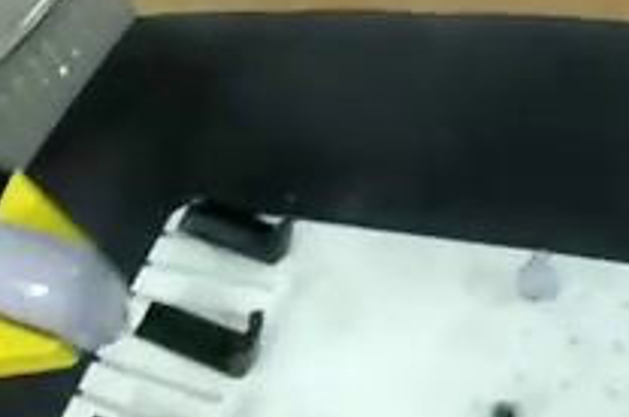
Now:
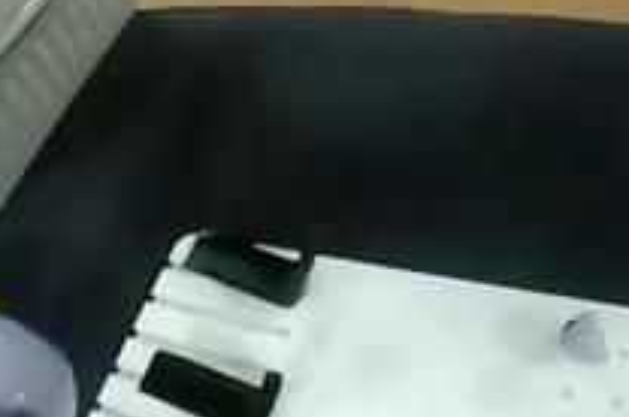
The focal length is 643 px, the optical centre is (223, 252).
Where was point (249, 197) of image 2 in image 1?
[240, 172]
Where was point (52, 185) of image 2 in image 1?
[58, 170]
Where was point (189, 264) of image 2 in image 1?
[181, 229]
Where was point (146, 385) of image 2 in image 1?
[141, 332]
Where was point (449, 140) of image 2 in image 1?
[421, 120]
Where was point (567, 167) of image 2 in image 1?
[528, 140]
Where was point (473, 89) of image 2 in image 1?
[444, 75]
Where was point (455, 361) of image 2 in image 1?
[424, 306]
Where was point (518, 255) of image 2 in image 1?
[483, 215]
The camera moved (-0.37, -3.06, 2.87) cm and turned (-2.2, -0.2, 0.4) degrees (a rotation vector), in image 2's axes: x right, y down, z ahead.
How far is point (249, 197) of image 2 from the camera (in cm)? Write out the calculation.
Same point in image 1: (240, 172)
Lens distortion: small
Corrected for the turn = (240, 172) rotated by (2.2, 0.2, -0.4) degrees = (242, 147)
Disparity in y = 147 - 197 = -50 px
Pixels from centre = 147 - 252 = -105 px
Depth = (focal length × move down - pixels from centre × move ahead) / disparity = (643 × (-3.06) - (-105) × 2.87) / (-50) = (-1967.58 - (-301.35)) / (-50) = -1666.23 / (-50) = 33.3 cm
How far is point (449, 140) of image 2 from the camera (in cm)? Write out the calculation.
Same point in image 1: (421, 120)
Lens distortion: too large to triangulate
Depth ≈ 30.6 cm
